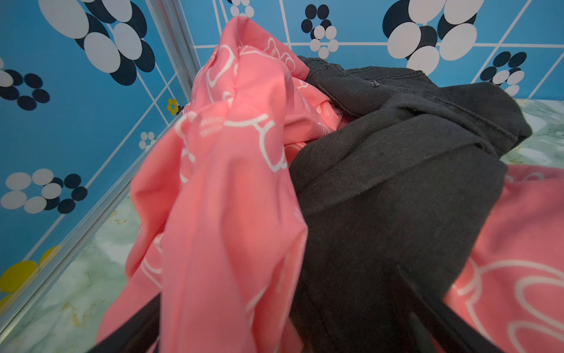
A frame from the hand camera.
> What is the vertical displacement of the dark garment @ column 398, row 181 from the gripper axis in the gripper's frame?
3.2 cm up
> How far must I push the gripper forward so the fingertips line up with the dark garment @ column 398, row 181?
2.9 cm
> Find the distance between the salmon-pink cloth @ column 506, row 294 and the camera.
7.9 cm
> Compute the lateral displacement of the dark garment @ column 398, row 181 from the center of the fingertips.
5.8 cm to the right
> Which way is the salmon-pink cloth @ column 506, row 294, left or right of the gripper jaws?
right
